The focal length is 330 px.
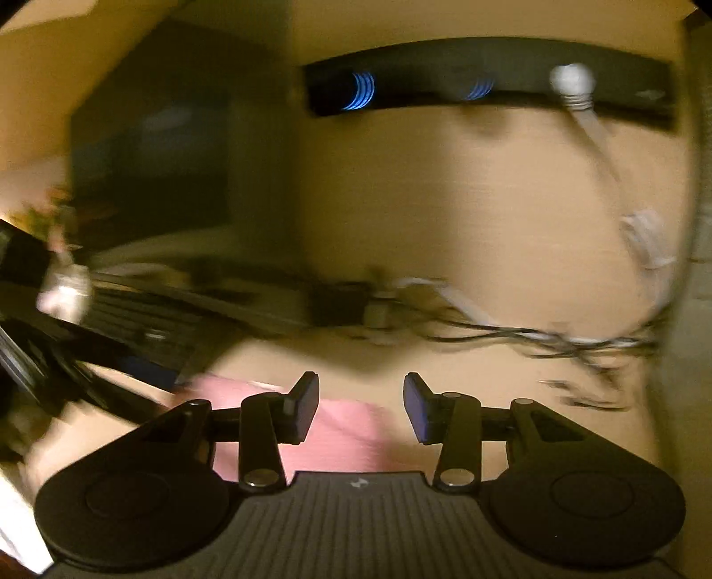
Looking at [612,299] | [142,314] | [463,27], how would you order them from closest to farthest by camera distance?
1. [463,27]
2. [612,299]
3. [142,314]

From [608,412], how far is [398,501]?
36.1 cm

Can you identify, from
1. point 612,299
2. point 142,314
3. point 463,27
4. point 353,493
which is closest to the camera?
point 353,493

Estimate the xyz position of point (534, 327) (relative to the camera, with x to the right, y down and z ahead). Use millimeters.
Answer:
(236, 39, 415)

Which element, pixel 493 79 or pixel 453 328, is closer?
pixel 493 79

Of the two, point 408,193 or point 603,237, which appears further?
point 408,193

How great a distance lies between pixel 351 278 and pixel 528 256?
0.864 feet

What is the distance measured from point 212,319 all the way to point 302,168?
0.256 meters

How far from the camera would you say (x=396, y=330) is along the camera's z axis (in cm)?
46.5

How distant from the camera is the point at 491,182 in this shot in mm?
371

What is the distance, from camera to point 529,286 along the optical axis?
40.0cm

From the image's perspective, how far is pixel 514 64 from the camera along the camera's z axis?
10.78 inches

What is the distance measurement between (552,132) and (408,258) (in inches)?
10.28

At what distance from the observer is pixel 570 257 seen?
36.0cm

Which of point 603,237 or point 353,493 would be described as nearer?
point 353,493

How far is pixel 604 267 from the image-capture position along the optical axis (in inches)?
13.40

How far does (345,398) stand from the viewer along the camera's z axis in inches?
14.23

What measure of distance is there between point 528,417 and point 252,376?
385mm

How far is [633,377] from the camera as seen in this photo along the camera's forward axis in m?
0.303

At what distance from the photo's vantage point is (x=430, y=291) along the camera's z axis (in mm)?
441

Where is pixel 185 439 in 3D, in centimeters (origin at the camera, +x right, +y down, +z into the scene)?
(-4.2, 3.3, 6.5)

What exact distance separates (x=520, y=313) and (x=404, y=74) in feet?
1.133

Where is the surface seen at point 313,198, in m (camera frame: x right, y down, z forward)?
(-0.073, -0.150, 0.480)
